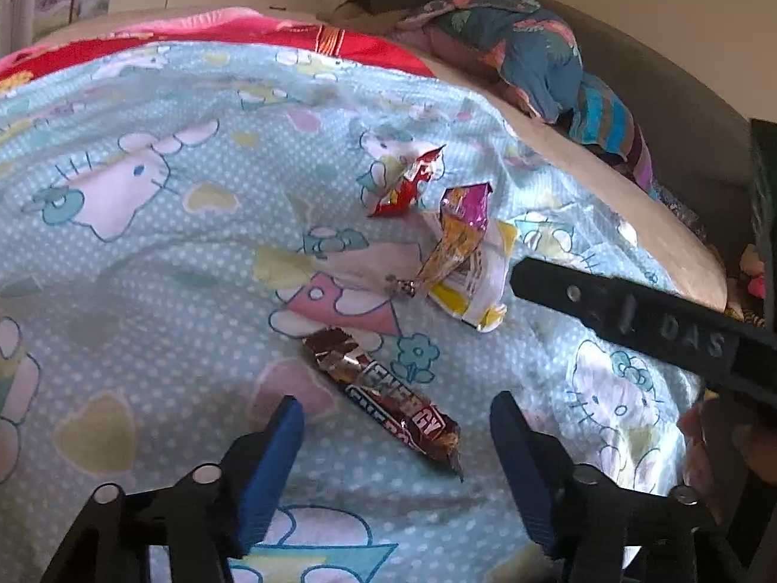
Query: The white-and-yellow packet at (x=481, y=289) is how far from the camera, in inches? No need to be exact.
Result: 7in
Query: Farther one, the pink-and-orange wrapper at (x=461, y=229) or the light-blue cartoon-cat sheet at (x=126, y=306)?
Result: the pink-and-orange wrapper
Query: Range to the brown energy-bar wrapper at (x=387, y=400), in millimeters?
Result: 134mm
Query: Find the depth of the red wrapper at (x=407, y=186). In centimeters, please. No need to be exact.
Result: 27cm
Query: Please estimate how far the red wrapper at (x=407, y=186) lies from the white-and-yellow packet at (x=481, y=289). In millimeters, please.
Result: 119mm
